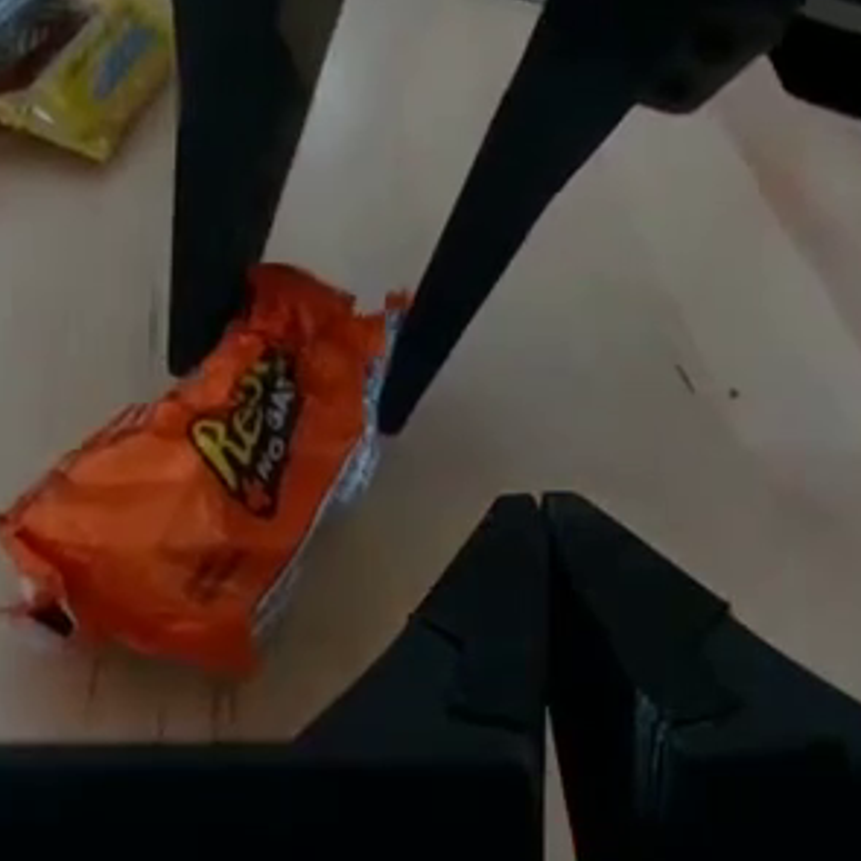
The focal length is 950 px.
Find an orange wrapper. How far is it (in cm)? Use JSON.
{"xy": [156, 532], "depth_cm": 11.1}
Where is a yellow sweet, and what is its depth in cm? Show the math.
Position in the image: (97, 86)
Opposite edges: (63, 49), (129, 123)
Span in the image = √((129 − 63)² + (123 − 49)²) = 99 px
Actual span ≈ 2.1 cm
Distance from the camera = focal length × actual span ÷ span in the image = 950 × 2.1 ÷ 99 = 20.2 cm
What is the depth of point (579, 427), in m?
0.170
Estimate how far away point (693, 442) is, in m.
0.173
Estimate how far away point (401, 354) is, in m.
0.136
